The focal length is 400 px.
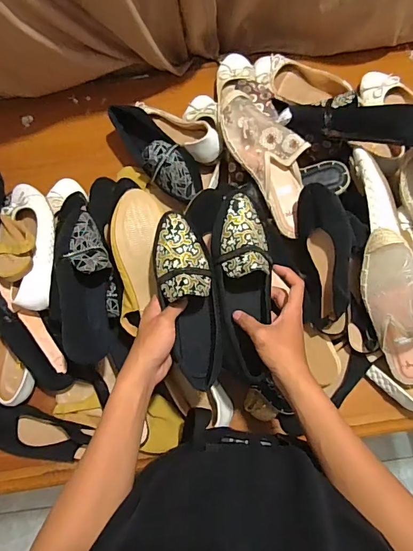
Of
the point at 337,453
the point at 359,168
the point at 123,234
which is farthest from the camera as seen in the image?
the point at 359,168

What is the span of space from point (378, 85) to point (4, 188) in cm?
74.1

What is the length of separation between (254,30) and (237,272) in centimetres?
58.2

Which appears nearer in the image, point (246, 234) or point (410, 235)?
point (246, 234)

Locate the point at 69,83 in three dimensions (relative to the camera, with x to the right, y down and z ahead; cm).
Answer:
(-26.5, -37.1, 78.0)

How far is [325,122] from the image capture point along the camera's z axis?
667 millimetres

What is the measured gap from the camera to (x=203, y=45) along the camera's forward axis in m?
0.823

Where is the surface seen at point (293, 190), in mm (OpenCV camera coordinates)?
(142, -138, 658)

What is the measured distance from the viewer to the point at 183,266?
0.528 metres

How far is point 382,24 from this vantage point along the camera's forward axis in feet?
2.438

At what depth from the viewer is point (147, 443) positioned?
2.204 feet

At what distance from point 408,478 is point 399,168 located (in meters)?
1.076

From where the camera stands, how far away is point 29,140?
32.70 inches

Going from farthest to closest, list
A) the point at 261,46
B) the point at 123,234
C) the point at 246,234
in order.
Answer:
the point at 261,46
the point at 123,234
the point at 246,234

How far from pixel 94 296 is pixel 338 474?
1.384ft

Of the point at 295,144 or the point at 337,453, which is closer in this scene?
the point at 337,453

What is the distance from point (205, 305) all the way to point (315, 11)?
1.902ft

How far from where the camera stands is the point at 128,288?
1.997 ft

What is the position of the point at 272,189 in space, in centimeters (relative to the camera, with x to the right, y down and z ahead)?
(10.8, -14.2, 66.2)

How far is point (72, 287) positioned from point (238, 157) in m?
0.341

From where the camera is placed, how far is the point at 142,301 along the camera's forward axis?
608 millimetres

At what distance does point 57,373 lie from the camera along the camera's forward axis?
65.9 centimetres

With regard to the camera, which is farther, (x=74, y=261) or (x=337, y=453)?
(x=74, y=261)
